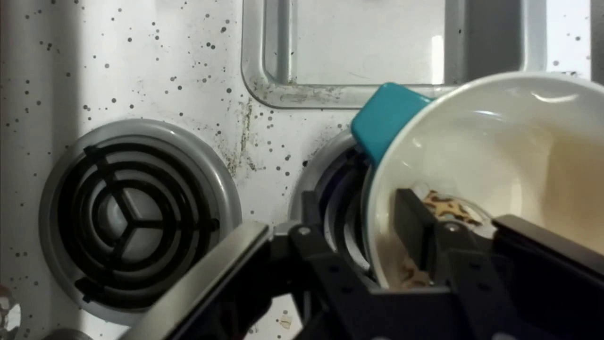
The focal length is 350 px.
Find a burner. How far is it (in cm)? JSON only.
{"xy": [139, 207], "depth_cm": 24.2}
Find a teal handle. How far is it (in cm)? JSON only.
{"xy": [387, 122], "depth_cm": 16.0}
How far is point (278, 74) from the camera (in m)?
0.292
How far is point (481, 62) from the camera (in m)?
0.270
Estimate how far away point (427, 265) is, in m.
0.133
